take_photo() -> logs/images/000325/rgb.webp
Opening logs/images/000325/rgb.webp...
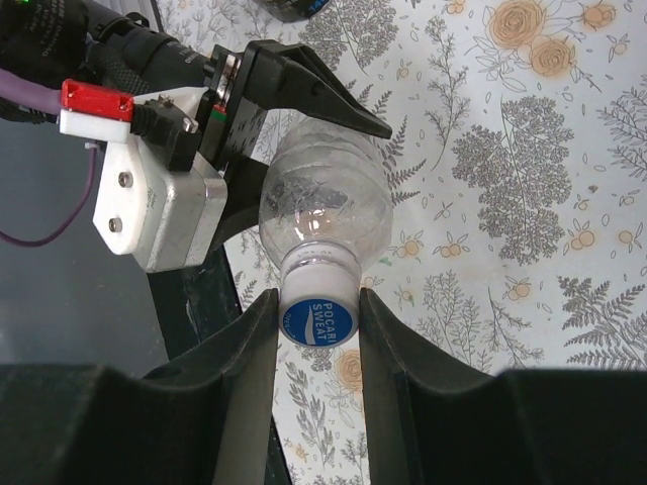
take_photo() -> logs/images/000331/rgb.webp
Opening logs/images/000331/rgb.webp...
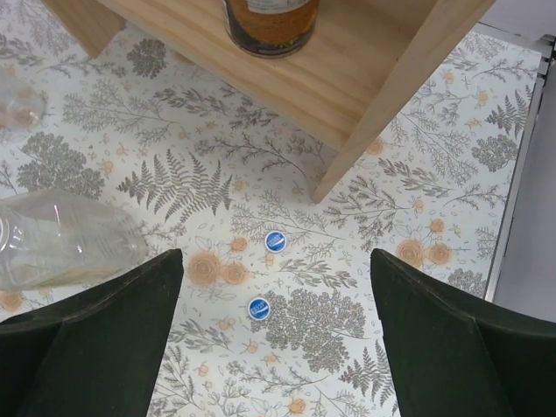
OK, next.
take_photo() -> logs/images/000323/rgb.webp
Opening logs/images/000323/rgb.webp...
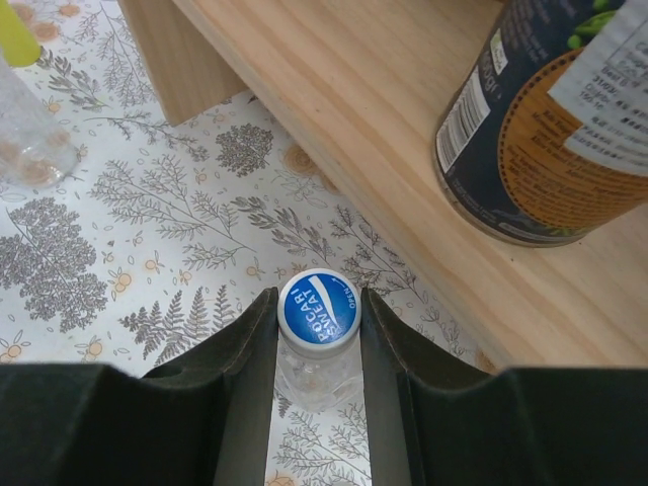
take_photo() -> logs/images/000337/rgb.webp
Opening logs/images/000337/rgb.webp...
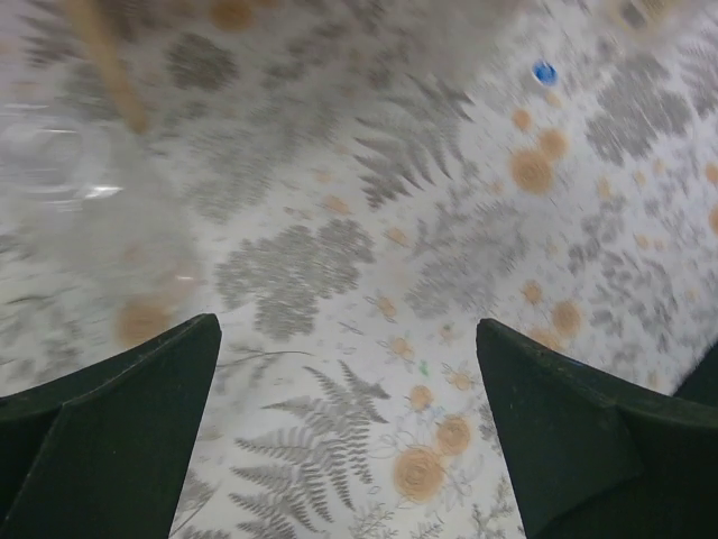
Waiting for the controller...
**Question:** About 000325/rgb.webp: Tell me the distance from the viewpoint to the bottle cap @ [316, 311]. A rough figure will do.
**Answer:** 13 centimeters

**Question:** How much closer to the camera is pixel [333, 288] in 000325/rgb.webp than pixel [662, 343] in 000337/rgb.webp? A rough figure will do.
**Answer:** 27 centimeters

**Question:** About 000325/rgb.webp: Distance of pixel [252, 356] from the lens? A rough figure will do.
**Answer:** 9 centimeters

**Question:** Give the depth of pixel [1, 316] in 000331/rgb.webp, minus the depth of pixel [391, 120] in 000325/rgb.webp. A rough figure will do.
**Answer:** 8 centimeters

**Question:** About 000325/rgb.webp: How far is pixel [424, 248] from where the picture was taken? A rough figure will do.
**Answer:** 35 centimeters

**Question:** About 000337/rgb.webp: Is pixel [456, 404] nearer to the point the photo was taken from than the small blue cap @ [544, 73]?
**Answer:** yes

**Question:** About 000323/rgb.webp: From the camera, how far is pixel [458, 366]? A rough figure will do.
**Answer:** 8 centimeters

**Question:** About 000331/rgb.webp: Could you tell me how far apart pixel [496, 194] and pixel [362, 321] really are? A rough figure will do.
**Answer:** 26 centimeters

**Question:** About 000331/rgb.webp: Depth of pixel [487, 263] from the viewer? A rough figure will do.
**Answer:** 47 centimeters

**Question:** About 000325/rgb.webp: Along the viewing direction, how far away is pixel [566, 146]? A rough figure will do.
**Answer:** 30 centimeters

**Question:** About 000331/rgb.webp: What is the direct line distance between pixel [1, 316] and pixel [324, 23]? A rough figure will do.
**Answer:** 52 centimeters

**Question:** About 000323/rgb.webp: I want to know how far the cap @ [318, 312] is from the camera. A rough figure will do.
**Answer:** 13 centimeters

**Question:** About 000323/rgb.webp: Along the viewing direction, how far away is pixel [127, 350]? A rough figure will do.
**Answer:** 32 centimeters

